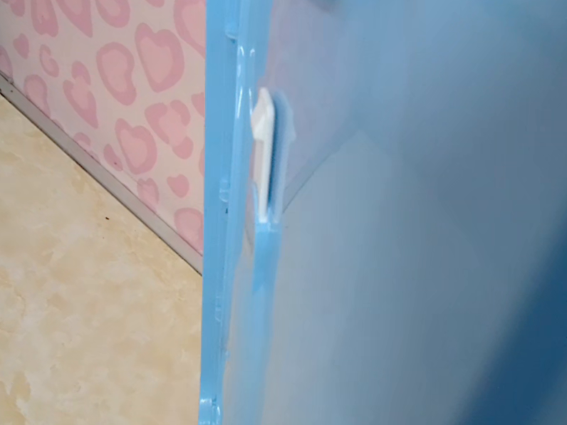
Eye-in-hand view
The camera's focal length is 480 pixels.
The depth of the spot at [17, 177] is 61.4 centimetres.
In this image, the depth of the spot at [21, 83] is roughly 72.7 centimetres.
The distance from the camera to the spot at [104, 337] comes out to 52.1 centimetres.
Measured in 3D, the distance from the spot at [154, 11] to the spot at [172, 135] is 13.5 centimetres.
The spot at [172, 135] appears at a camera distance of 60.4 centimetres.
